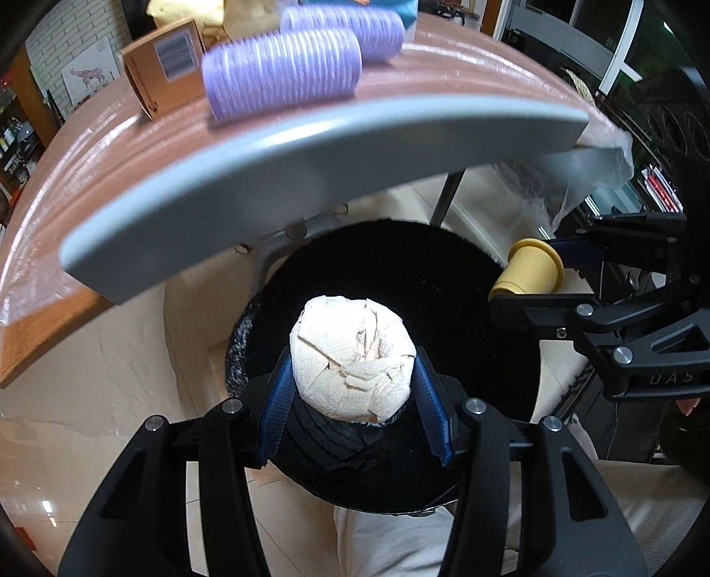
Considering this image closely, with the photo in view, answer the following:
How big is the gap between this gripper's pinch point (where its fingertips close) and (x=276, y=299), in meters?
0.096

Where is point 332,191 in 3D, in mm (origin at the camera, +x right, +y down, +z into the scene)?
(-7, -34, 89)

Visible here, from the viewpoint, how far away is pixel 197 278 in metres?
0.939

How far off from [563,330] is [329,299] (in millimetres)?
101

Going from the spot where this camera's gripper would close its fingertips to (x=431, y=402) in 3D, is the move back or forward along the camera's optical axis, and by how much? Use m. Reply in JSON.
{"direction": "back", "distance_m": 0.046}

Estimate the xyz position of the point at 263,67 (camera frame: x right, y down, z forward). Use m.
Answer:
(-0.037, -0.093, 0.080)

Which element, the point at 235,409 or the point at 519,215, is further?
the point at 519,215

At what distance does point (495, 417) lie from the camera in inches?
2.68

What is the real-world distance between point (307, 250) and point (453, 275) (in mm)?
136

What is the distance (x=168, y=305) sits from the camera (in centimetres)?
89.1

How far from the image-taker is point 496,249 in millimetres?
1017

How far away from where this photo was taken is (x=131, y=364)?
0.295 m

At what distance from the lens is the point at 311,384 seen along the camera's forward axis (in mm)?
100

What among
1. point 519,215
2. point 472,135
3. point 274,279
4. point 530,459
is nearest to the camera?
point 530,459

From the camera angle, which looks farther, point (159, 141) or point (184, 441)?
point (159, 141)

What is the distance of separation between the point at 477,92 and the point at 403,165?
0.344 ft

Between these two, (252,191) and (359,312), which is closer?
(252,191)

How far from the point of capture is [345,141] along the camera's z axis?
0.240ft

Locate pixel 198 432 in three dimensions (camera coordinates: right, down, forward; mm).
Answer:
(-48, 44, 67)

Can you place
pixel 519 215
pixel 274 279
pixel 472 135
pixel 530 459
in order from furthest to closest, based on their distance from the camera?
pixel 519 215
pixel 274 279
pixel 472 135
pixel 530 459

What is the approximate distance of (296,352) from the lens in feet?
0.347

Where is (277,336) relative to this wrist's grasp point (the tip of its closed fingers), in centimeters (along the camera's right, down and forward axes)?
(-5.7, 0.0, 7.1)

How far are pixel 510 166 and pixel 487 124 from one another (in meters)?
0.469

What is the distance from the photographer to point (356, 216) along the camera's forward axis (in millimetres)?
1056

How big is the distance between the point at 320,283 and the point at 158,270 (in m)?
0.156

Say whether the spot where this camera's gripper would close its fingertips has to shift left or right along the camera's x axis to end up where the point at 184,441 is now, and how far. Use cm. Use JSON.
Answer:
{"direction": "left", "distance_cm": 5.1}
